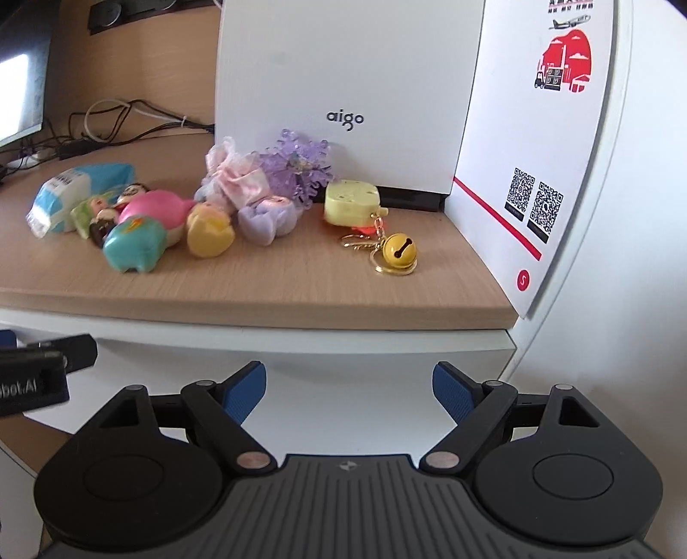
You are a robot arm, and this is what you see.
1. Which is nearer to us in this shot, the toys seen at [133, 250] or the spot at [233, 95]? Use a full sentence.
Of the spot at [233, 95] and the toys seen at [133, 250], the one nearer the lens is the toys seen at [133, 250].
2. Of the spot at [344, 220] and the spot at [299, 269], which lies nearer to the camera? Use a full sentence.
Between the spot at [344, 220] and the spot at [299, 269], the one closer to the camera is the spot at [299, 269].
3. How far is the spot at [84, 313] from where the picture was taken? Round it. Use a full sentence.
The spot at [84, 313] has a depth from the camera of 15 cm.
